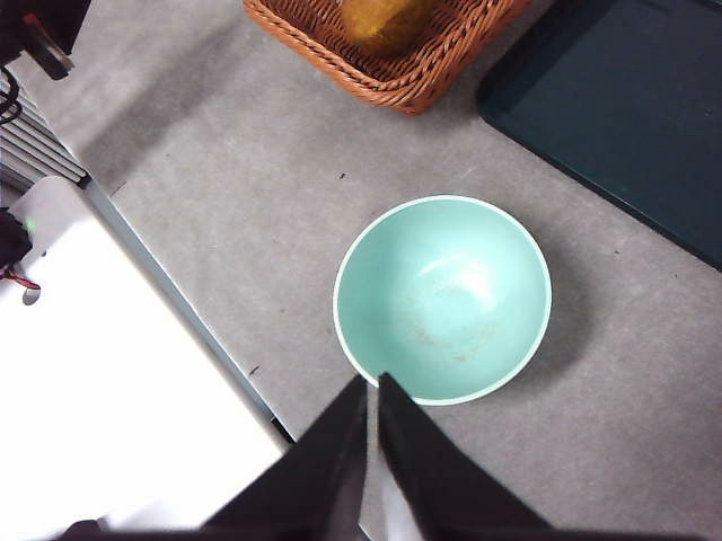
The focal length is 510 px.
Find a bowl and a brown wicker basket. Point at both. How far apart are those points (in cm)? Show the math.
Bowl: pixel (442, 290), depth ≈ 33.1 cm
Brown wicker basket: pixel (407, 83), depth ≈ 32.4 cm
Difference in the image plane ≈ 13.4 cm
Depth difference = 33.1 - 32.4 = 0.7 cm
Total distance = √(difference in the image plane² + depth difference²) = √(13.4² + 0.7²) = 13.4 cm
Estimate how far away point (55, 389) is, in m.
0.394
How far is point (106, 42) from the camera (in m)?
0.523
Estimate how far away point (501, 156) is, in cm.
35.6
